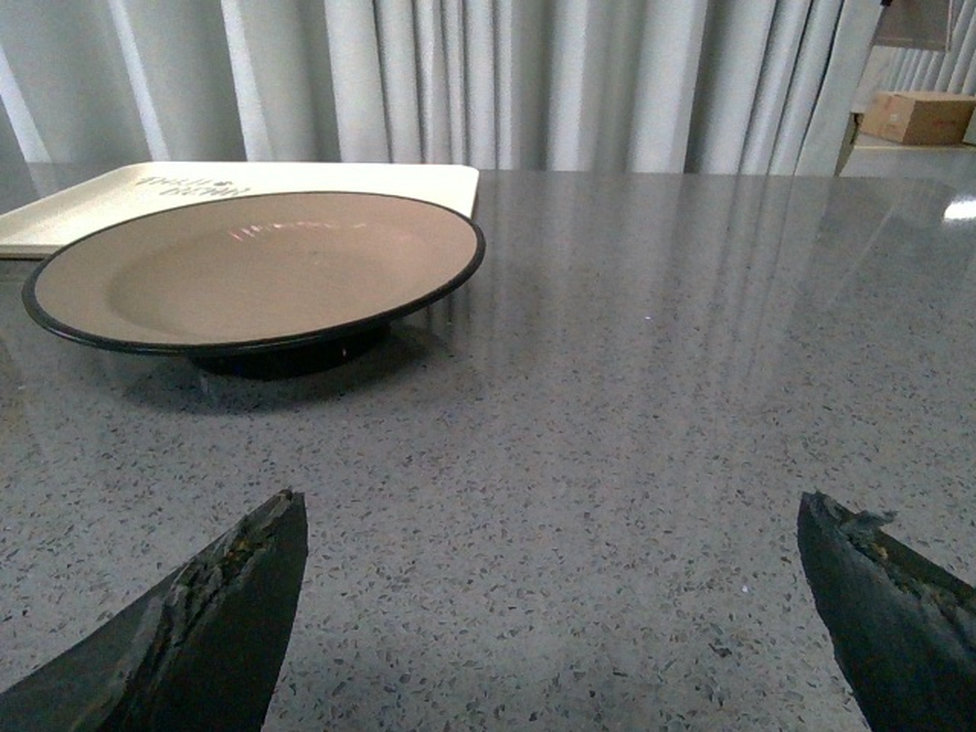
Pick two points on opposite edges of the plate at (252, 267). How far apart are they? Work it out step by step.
True size ≈ 21.0 cm
Edge pixels: (25, 285), (459, 285)
Apparent size = 459 − 25 = 434 px
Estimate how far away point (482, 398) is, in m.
0.294
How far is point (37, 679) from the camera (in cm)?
6.1
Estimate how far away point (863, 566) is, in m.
0.084
